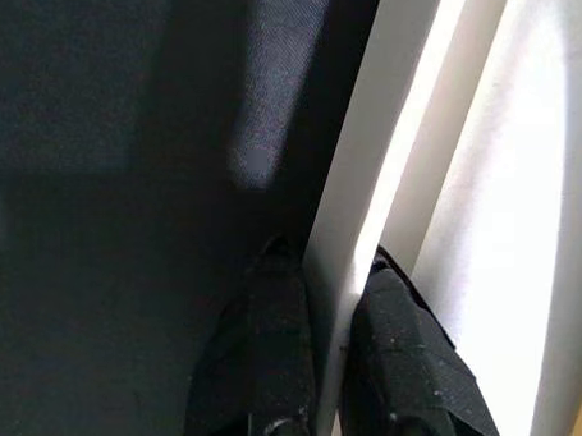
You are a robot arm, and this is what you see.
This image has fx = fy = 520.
Q1. Could you estimate how far the spot at pixel (347,238) is from the camera, in cm? Format: JSON
A1. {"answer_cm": 8}

Q2. Compute the norm of the vector from the spot at pixel (347,238) to the spot at pixel (65,402). [cm] Format: JSON
A2. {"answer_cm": 8}

Q3. When you look at this photo, can you tell me which of the two, the spot at pixel (65,402) or the spot at pixel (432,56), is positioned farther away from the camera that took it? Format: JSON
A3. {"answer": "spot at pixel (65,402)"}

Q4. In this picture, how far from the camera is the spot at pixel (17,137), in cm? Format: JSON
A4. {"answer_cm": 10}

Q5. Estimate the true distance between the spot at pixel (432,56) and the spot at pixel (172,24). [cm] Format: JSON
A5. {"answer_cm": 5}

Q6. Need depth of the spot at pixel (172,24) from the camera. [cm] Format: JSON
A6. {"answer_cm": 10}

